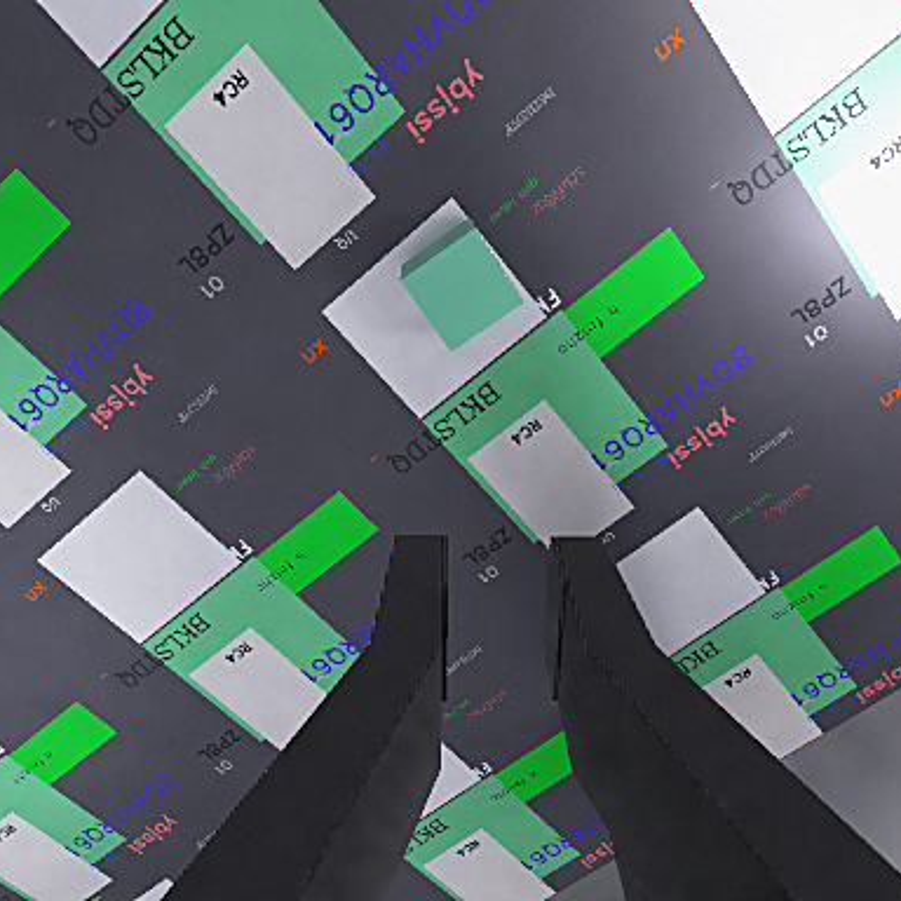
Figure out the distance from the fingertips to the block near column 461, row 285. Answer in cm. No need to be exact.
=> Estimated at 23 cm.
